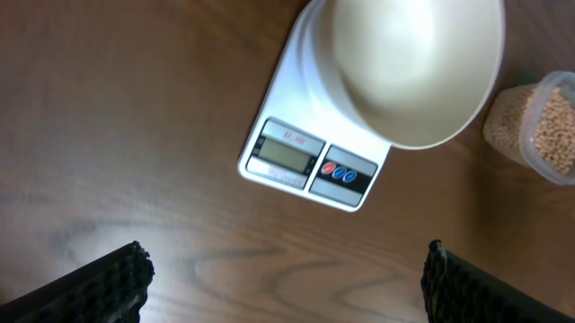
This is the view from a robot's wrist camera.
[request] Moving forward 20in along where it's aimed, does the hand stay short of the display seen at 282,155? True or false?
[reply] False.
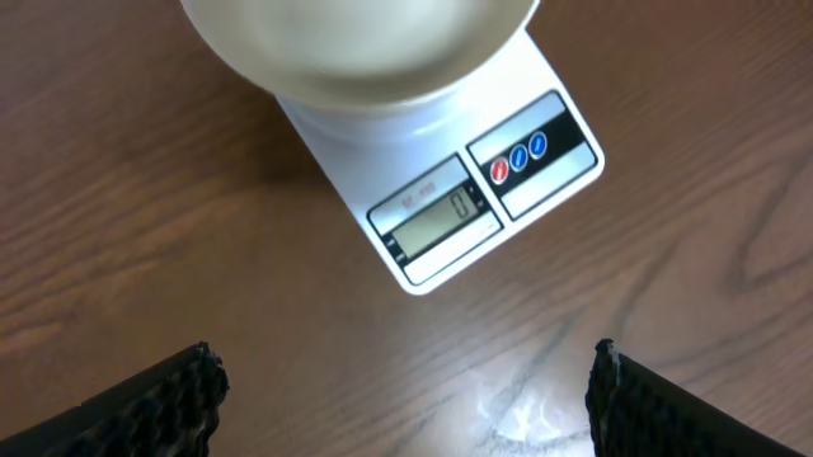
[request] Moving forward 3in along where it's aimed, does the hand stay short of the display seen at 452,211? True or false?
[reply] True.
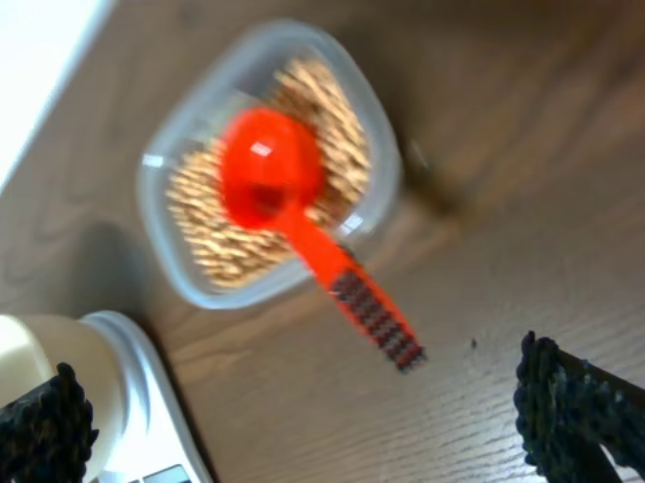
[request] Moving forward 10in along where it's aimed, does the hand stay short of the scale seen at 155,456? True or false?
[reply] False.
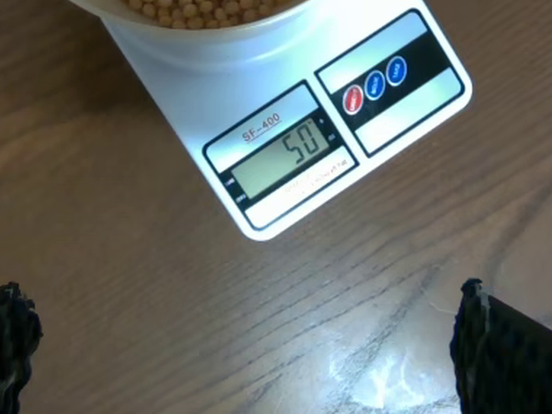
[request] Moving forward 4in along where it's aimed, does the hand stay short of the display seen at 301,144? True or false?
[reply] True.
